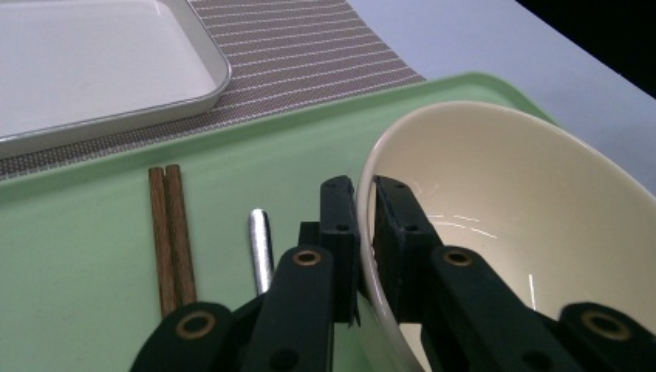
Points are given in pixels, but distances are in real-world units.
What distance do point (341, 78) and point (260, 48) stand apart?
0.066 meters

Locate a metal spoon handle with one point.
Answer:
(260, 248)

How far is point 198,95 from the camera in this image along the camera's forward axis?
212 millimetres

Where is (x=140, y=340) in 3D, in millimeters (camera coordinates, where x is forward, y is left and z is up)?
(129, 73, -60)

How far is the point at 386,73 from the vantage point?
0.911 ft

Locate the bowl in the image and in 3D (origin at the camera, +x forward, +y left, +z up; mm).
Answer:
[502, 202], at (151, -78, -7)

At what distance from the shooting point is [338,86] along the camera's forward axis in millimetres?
253

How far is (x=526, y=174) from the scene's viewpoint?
0.458ft

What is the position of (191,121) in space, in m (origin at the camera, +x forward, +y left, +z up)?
(0.200, 0.082, 0.038)

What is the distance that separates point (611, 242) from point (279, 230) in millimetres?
145

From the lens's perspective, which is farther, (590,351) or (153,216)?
(153,216)

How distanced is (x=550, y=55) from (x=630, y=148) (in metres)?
0.140

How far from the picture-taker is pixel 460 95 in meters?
0.279

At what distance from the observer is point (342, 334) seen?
0.458 feet

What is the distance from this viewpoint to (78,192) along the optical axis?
15.6 cm

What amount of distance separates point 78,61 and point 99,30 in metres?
0.036

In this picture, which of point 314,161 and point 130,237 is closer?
point 130,237

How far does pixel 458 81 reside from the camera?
0.911ft

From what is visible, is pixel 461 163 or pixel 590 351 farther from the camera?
pixel 461 163
